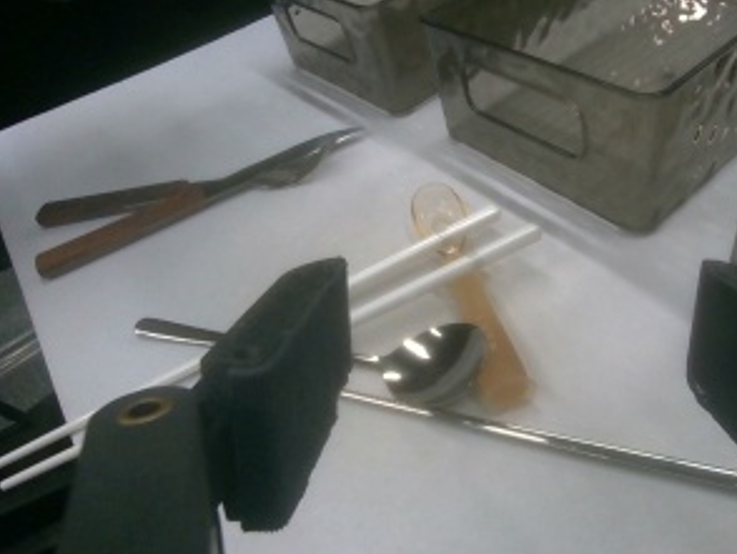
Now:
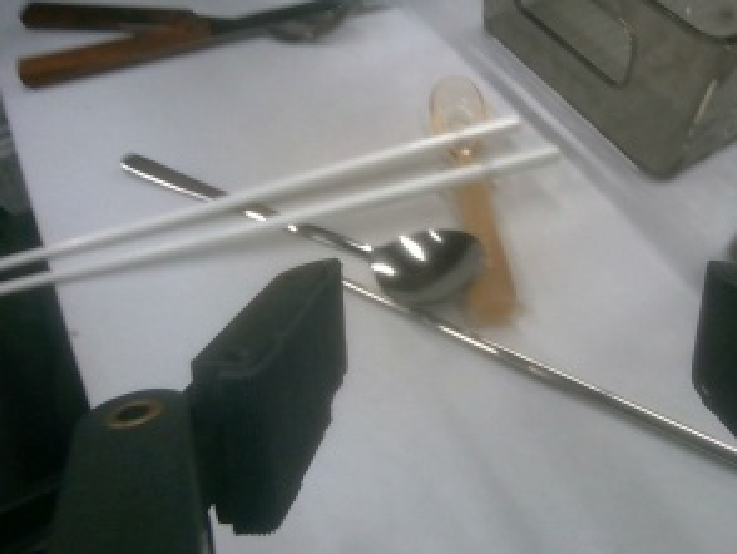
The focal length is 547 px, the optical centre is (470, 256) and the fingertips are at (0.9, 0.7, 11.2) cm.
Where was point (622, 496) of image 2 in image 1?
out of view
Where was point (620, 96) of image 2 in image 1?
[585, 166]
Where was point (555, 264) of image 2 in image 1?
[559, 335]
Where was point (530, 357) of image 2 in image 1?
[551, 432]
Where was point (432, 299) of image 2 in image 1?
[443, 393]
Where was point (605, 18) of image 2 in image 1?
[557, 104]
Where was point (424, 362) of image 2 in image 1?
[449, 459]
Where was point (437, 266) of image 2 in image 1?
[443, 361]
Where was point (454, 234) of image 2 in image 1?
[454, 326]
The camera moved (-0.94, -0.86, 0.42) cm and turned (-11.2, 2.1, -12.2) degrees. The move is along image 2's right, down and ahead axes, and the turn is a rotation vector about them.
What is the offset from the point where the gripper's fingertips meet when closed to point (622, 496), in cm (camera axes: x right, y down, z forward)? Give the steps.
In image 1: out of view, so can't triangulate
Estimated depth ≈ 17.9 cm
Right of the camera = (x - centre x) * depth / focal length = (622 - 470) * 17.9 / 547 = 5.0 cm
Down from the camera = (y - centre y) * depth / focal length = (496 - 256) * 17.9 / 547 = 7.9 cm
Offset = (right, down, depth) - fingertips = (5.0, 7.9, 17.9) - (0.9, 0.7, 11.2) = (4.1, 7.2, 6.7) cm
Is that point where the fingertips would close? no
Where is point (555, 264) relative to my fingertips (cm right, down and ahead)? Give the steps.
In image 1: (559, 335)
Lens distortion: small
Without the rotation = (559, 335) rotated by (11.2, -2.1, 12.2) degrees = (531, 243)
Disparity in x = 531 - 555 = -24 px
Pixels from centre = 531 - 470 = 61 px
Depth = (focal length * move right - pixels from centre * move ahead) / disparity = (547 * (-0.94) - 61 * 0.42) / (-24) = (-514.18 - 25.62) / (-24) = -539.8 / (-24) = 22.5 cm
Right of the camera = (x - centre x) * depth / focal length = (555 - 470) * 22.5 / 547 = 3.5 cm
Down from the camera = (y - centre y) * depth / focal length = (264 - 256) * 22.5 / 547 = 0.3 cm
Offset = (right, down, depth) - fingertips = (3.5, 0.3, 22.5) - (0.9, 0.7, 11.2) = (2.6, -0.4, 11.3) cm
Is that point where the fingertips would close? no
